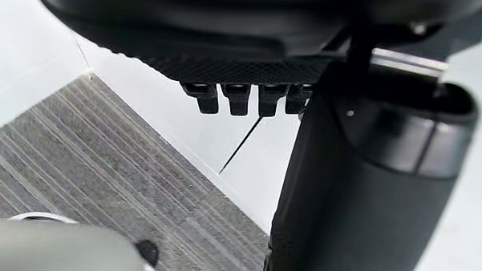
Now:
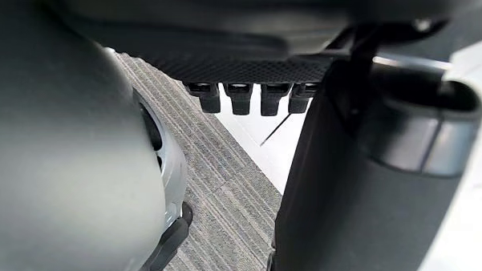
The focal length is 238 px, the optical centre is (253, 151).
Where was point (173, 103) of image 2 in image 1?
[126, 138]
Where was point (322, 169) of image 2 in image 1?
on the gripper
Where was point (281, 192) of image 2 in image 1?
[247, 215]
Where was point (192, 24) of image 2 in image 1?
on the gripper
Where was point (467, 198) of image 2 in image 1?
hidden
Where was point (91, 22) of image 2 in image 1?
on the gripper
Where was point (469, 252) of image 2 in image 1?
out of view
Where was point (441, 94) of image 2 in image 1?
on the gripper
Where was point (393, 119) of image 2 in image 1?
on the gripper
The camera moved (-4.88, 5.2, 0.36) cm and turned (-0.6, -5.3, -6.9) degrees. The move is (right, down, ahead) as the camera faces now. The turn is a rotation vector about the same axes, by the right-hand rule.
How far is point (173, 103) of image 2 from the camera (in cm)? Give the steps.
Match in image 1: (126, 138)
Lens distortion: small
Without the rotation = (126, 138) rotated by (0.6, 5.3, 6.9) degrees = (155, 123)
Parallax in y = 123 - 103 = 20 px
Pixels from centre = 123 - 151 = -28 px
Depth = (focal length · move down - pixels from centre · move ahead) / parallax = (238 · 5.2 - (-28) · 0.36) / 20 = (1237.6 - (-10.08)) / 20 = 1247.68 / 20 = 62.4 cm
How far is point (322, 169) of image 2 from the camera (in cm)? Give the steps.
Match in image 1: it moves with the camera, so can't triangulate
Depth ≈ 4.5 cm
